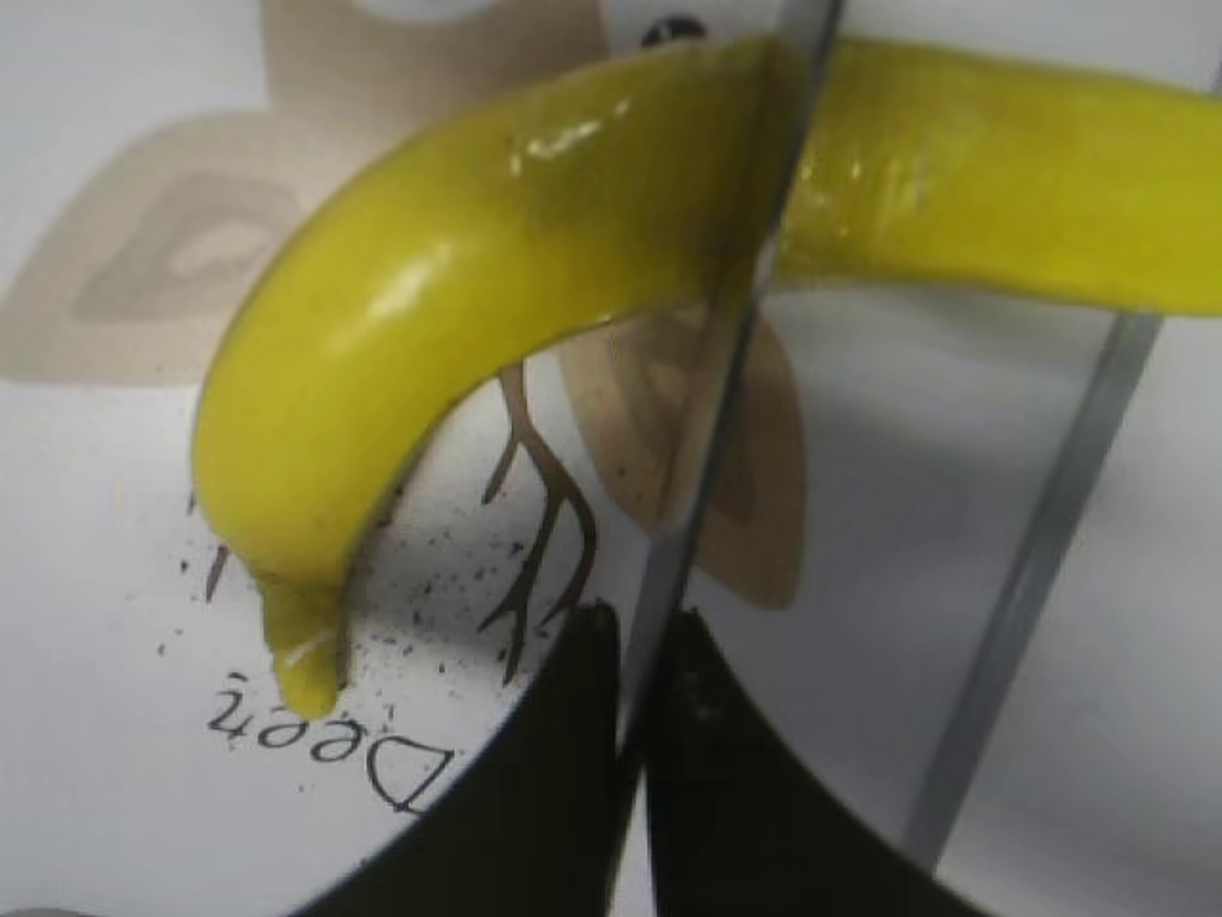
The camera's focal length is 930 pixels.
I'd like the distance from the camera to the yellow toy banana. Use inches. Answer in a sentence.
The yellow toy banana is at a depth of 4.6 inches.
